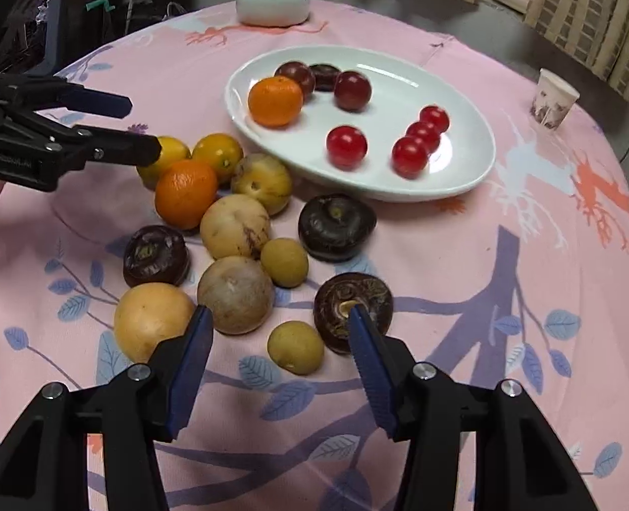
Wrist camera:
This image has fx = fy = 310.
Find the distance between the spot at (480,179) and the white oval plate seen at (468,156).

6.0 cm

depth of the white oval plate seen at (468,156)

25.2 cm

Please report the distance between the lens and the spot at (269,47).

36.4 cm

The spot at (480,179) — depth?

20.5 cm

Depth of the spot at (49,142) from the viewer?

8.6 cm

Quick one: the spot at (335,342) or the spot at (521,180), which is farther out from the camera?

The spot at (521,180)

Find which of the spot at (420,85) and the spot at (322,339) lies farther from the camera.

The spot at (420,85)

